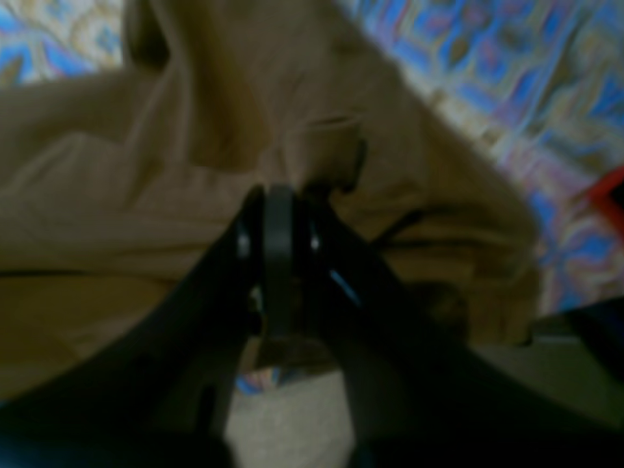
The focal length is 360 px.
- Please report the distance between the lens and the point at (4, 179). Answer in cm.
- About 13.9 centimeters from the camera.
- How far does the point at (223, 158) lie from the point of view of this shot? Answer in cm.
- It's 15.3 centimeters away.
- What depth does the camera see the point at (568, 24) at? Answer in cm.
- 20.0 centimeters.
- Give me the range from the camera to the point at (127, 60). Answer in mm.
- Roughly 154 millimeters.
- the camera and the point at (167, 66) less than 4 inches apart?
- nope
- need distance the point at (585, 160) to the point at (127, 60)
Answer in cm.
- That's roughly 23.0 centimeters.
